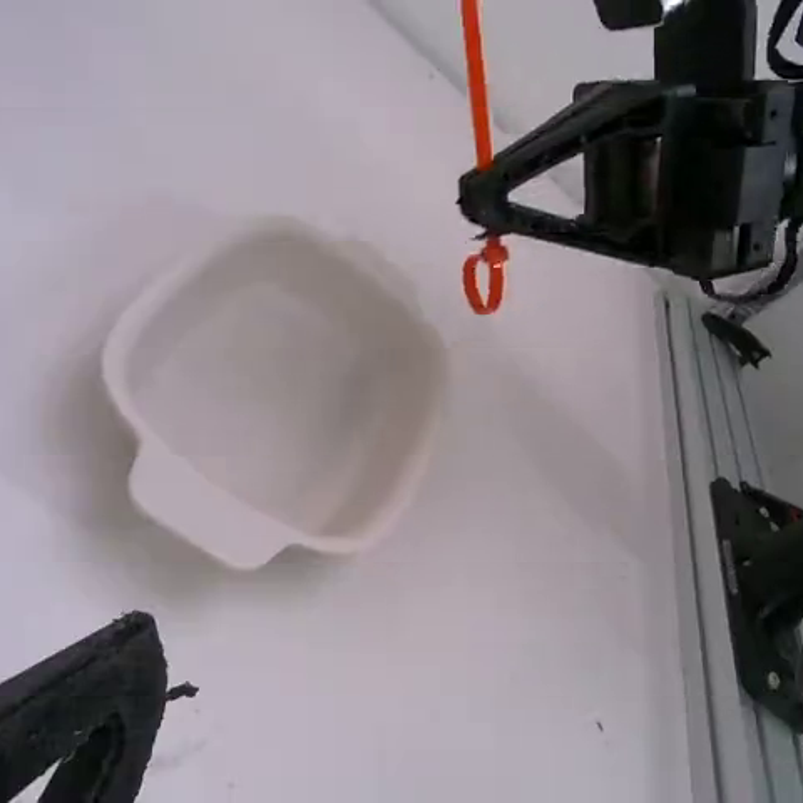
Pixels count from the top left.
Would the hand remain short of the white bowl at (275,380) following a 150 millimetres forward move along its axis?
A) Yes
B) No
A) Yes
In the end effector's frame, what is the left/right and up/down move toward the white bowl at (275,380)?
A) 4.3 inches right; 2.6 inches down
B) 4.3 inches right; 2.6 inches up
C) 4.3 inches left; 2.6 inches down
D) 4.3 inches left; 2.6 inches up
C) 4.3 inches left; 2.6 inches down
